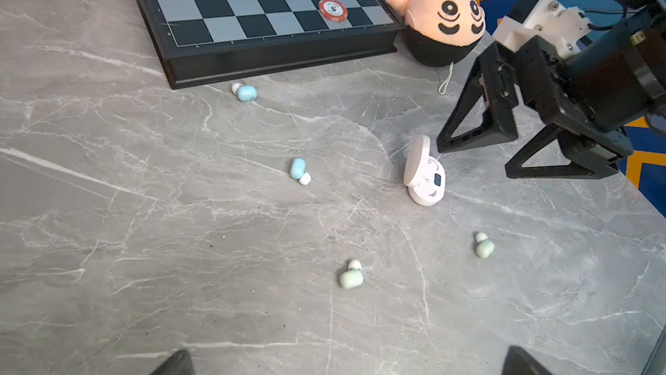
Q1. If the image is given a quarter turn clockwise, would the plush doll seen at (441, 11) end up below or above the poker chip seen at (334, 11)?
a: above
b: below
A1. b

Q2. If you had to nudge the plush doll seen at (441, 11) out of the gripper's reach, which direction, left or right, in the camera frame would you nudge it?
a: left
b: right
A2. b

